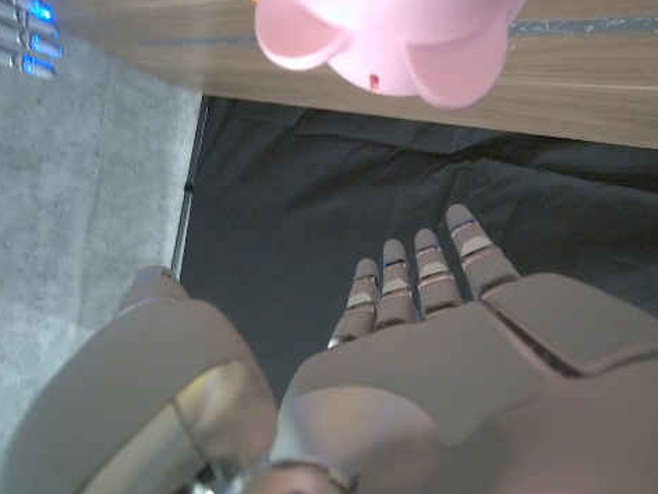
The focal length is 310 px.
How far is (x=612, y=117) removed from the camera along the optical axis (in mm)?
367

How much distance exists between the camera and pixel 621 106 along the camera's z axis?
0.338 meters

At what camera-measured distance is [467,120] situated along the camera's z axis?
516 millimetres

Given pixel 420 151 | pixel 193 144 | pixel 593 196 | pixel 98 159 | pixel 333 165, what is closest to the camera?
pixel 593 196

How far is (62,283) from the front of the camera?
0.815 m

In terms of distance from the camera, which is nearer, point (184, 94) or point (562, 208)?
point (562, 208)

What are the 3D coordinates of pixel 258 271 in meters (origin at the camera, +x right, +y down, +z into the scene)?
(-0.183, 0.060, 0.825)

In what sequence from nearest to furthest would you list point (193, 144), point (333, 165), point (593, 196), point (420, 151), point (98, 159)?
point (593, 196)
point (420, 151)
point (333, 165)
point (98, 159)
point (193, 144)

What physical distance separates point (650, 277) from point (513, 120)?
27.1 centimetres

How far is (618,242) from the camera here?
42.0 cm

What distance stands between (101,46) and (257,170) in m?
0.407

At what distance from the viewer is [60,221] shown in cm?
79.1

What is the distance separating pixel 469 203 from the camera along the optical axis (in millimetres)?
533

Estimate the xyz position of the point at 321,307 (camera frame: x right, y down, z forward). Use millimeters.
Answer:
(-16, 128, 707)

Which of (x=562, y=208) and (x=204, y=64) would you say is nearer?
(x=562, y=208)

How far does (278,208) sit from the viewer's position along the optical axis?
0.789m

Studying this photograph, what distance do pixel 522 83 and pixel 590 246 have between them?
248 millimetres

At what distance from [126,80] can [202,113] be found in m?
0.197

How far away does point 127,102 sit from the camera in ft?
2.784

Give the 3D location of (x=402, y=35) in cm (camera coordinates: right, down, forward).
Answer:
(2.7, -7.0, 11.3)

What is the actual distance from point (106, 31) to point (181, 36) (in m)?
0.207

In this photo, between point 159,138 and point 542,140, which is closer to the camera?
point 542,140

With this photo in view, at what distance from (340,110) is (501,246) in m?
0.413
